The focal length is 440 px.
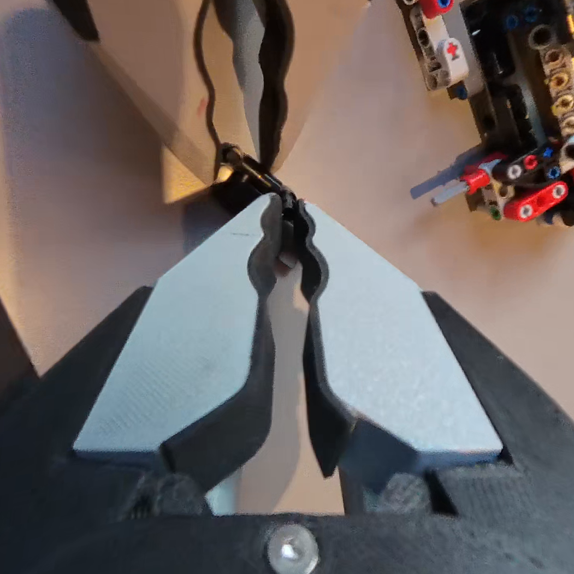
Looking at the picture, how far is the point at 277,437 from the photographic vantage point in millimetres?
187

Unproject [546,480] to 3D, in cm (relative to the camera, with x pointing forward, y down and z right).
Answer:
(6.3, 2.6, 3.6)

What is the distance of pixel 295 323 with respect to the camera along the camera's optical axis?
0.579ft

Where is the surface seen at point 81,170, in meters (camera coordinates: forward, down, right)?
(0.142, -0.039, -0.067)

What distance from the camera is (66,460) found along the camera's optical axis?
0.07 m

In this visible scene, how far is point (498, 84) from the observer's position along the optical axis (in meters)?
0.16

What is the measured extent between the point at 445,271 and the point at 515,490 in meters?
0.14

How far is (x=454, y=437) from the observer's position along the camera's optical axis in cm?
6.9

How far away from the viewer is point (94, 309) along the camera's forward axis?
0.505 ft

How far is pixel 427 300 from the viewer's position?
0.09m

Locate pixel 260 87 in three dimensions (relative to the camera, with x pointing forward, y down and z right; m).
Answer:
(0.151, -0.072, -0.009)

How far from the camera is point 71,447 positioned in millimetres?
67

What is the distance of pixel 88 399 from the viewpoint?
0.243 ft
